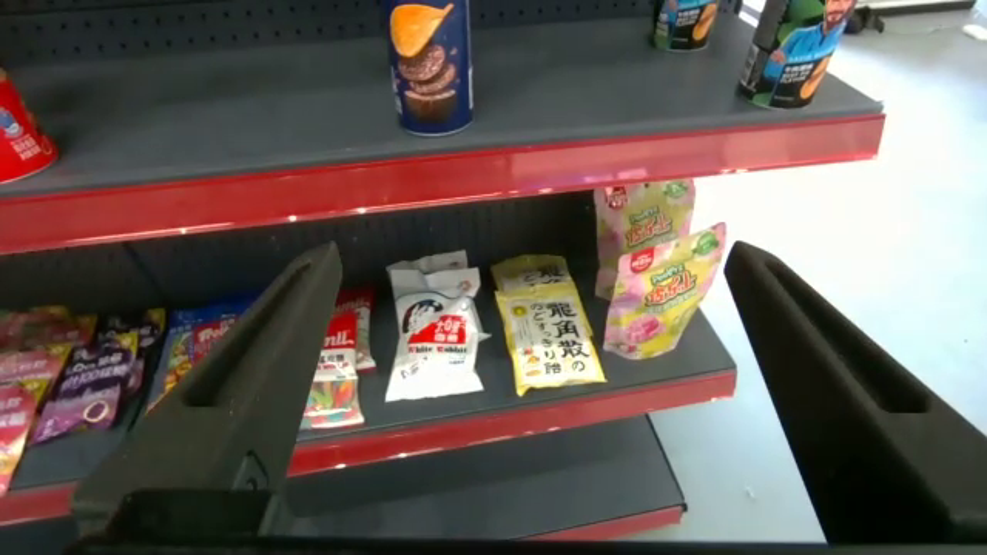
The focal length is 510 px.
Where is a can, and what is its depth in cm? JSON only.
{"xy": [429, 22], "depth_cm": 35.5}
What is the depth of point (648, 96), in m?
0.467
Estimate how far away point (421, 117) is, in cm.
40.4
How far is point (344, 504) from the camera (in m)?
1.023
